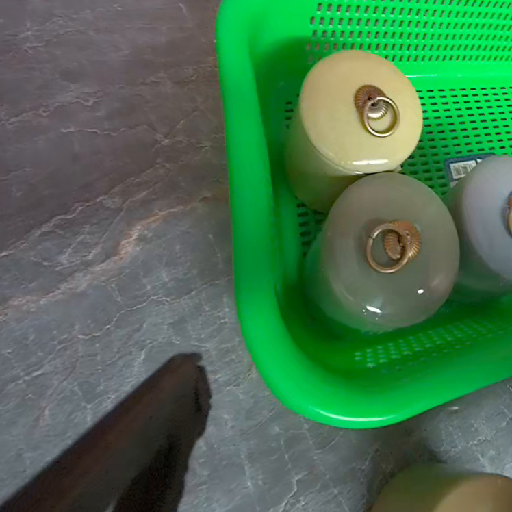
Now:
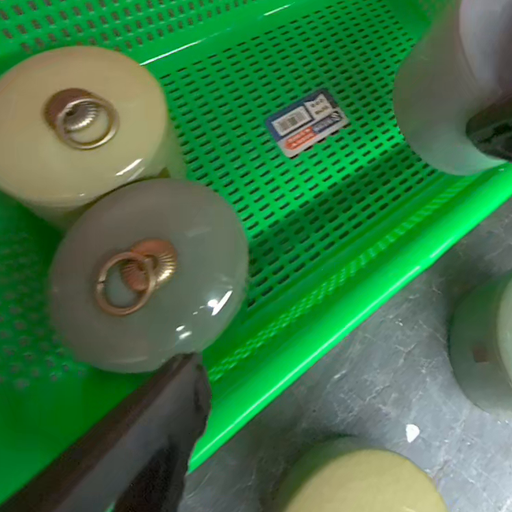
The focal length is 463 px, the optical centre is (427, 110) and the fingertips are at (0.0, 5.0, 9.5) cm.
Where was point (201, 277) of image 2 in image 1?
[431, 267]
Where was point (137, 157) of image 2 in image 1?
[398, 154]
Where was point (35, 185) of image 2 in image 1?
[334, 147]
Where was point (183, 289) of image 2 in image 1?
[418, 270]
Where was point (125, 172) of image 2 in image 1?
[388, 162]
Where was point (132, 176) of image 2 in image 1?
[390, 167]
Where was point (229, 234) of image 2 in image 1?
[452, 243]
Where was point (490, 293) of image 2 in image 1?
out of view
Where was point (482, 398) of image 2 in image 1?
out of view
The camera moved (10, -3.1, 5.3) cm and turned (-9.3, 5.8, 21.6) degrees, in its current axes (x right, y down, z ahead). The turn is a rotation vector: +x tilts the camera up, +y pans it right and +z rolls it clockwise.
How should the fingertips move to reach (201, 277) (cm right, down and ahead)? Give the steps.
In image 1: (431, 267)
Lens distortion: small
With the camera's turn undone = (431, 267) rotated by (9.3, -5.8, -21.6) degrees = (427, 185)
Shift in x = 427 − 201 = 226 px
Pixels from centre = 427 − 427 = 0 px
Depth = (focal length × move right − pixels from centre × move ahead) / shift = (463 × 10 − 0 × 5.3) / 226 = (4630 − 0) / 226 = 4630 / 226 = 20.5 cm
Right of the camera ≈ -10.0 cm
Down from the camera ≈ 6.9 cm
Offset = (right, down, depth) − fingertips = (-10.0, 6.9, 20.5) − (0.0, 5.0, 9.5) = (-10.0, 1.9, 11.0) cm
Is that point where the fingertips would close? no
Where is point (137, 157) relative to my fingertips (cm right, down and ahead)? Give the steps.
In image 1: (398, 154)
Lens distortion: small
With the camera's turn undone = (398, 154) rotated by (9.3, -5.8, -21.6) degrees = (356, 97)
Shift in x = 356 − 137 = 219 px
Pixels from centre = 356 − 427 = -71 px
Depth = (focal length × move right − pixels from centre × move ahead) / shift = (463 × 10 − (-71) × 5.3) / 219 = (4630 − (-376.3)) / 219 = 5006.3 / 219 = 22.9 cm
Right of the camera = (x − centre x) × depth / focal length = (137 − 427) × 22.9 / 463 = -14.3 cm
Down from the camera = (y − centre y) × depth / focal length = (157 − 110) × 22.9 / 463 = 2.3 cm
Offset = (right, down, depth) − fingertips = (-14.3, 2.3, 22.9) − (0.0, 5.0, 9.5) = (-14.3, -2.7, 13.4) cm
Is that point where the fingertips would close? no
